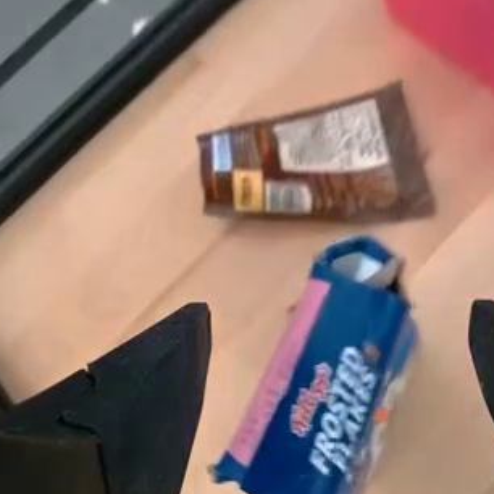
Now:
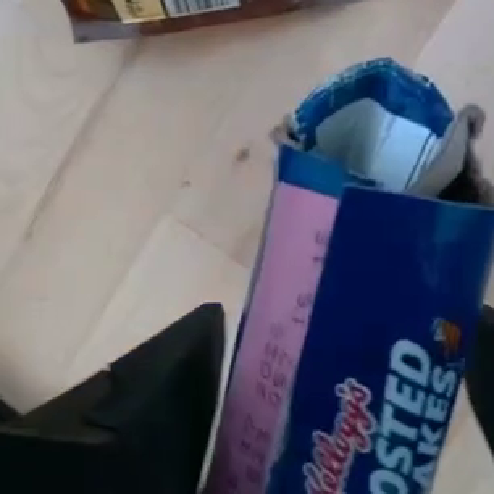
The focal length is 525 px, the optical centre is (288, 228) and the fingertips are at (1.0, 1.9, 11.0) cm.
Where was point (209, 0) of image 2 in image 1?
[292, 205]
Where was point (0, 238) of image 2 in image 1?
[103, 334]
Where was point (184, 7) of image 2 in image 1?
[276, 206]
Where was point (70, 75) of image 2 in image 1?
[188, 235]
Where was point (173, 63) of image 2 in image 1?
[259, 240]
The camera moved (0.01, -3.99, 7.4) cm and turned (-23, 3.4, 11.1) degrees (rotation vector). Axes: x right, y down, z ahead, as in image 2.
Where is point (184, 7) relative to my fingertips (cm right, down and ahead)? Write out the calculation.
Same point in image 1: (276, 206)
Lens distortion: small
Without the rotation = (276, 206) rotated by (23, -3.4, -11.1) degrees = (215, -14)
Disparity in x = 215 - 184 = 31 px
Pixels from centre = 215 - 288 = -73 px
Depth = (focal length · move right - pixels from centre · move ahead) / disparity = (525 · 0.01 - (-73) · 7.4) / 31 = (5.25 - (-540.2)) / 31 = 545.45 / 31 = 17.6 cm
Right of the camera = (x - centre x) · depth / focal length = (184 - 288) · 17.6 / 525 = -3.5 cm
Down from the camera = (y - centre y) · depth / focal length = (7 - 228) · 17.6 / 525 = -7.4 cm
From the fingertips = (right, down, depth) - fingertips = (-3.5, -7.4, 17.6) - (1.0, 1.9, 11.0) = (-4.5, -9.3, 6.6) cm
Would the fingertips close on that exact spot? no
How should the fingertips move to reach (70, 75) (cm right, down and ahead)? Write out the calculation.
Same point in image 1: (188, 235)
Lens distortion: small
Without the rotation = (188, 235) rotated by (23, -3.4, -11.1) degrees = (128, 38)
Disparity in x = 128 - 70 = 58 px
Pixels from centre = 128 - 288 = -160 px
Depth = (focal length · move right - pixels from centre · move ahead) / disparity = (525 · 0.01 - (-160) · 7.4) / 58 = (5.25 - (-1184)) / 58 = 1189.25 / 58 = 20.5 cm
Right of the camera = (x - centre x) · depth / focal length = (70 - 288) · 20.5 / 525 = -8.5 cm
Down from the camera = (y - centre y) · depth / focal length = (75 - 228) · 20.5 / 525 = -6.0 cm
From the fingertips = (right, down, depth) - fingertips = (-8.5, -6.0, 20.5) - (1.0, 1.9, 11.0) = (-9.5, -7.9, 9.5) cm
Would the fingertips close on that exact spot? no
